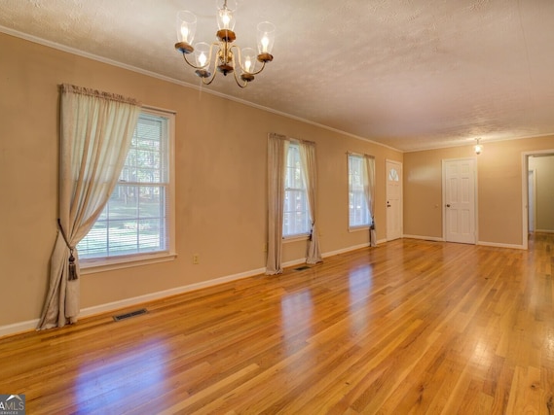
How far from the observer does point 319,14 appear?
7.18 feet

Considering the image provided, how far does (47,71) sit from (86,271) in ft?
6.45

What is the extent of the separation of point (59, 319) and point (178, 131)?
2320 mm

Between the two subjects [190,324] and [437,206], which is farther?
[437,206]

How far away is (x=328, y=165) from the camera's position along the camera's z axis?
5.74 m

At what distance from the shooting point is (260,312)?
302 cm

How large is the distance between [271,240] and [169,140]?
212cm

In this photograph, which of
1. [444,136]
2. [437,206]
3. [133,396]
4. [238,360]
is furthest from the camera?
[437,206]

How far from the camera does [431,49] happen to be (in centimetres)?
270

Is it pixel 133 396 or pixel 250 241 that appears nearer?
pixel 133 396

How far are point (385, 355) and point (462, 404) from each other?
1.92 ft

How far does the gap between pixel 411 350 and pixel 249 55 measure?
264 cm

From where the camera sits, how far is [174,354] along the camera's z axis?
86.8 inches

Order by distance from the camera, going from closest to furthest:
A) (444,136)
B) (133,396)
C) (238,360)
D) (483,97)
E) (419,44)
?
(133,396), (238,360), (419,44), (483,97), (444,136)

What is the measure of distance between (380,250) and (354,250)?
0.61 m

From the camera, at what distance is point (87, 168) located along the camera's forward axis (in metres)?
2.81

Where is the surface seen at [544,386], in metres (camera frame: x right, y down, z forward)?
(1.72, 1.15, 1.82)

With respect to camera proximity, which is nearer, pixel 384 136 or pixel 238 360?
pixel 238 360

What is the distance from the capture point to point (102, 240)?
298 centimetres

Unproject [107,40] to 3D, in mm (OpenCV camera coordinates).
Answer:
(-1572, -1553, 2600)

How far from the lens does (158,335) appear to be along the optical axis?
8.20 feet

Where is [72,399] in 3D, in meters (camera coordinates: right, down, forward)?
(-1.23, 1.16, 1.69)

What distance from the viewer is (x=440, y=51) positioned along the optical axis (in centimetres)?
273
